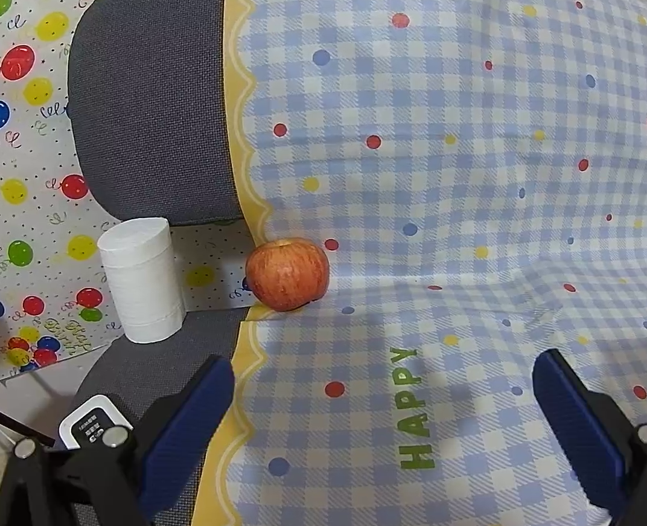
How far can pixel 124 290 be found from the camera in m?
0.308

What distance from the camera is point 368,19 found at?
27.2 cm

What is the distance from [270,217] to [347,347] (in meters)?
0.147

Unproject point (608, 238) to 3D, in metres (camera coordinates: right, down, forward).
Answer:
(0.359, -0.030, 0.370)

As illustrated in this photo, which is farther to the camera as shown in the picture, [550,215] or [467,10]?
[550,215]

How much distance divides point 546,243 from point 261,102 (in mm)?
350

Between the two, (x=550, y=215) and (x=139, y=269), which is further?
(x=550, y=215)

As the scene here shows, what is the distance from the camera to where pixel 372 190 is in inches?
13.47

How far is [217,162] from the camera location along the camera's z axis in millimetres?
325

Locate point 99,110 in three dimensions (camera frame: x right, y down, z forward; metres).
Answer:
(-0.228, -0.145, 0.297)

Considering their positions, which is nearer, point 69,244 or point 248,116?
point 248,116

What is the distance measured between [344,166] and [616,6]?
0.393 metres

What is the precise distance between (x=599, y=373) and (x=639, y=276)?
0.213m

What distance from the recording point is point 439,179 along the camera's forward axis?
0.335 m

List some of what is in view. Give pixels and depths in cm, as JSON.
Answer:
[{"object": "white paper roll", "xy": [143, 281], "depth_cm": 30.9}, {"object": "blue checked cloth", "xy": [445, 187], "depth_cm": 34.1}, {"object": "grey chair", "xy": [143, 78], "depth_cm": 28.9}, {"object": "red apple", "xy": [288, 275], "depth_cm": 34.0}]

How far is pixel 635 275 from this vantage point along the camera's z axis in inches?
13.46

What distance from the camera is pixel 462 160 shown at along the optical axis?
326 mm

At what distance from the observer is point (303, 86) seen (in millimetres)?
297
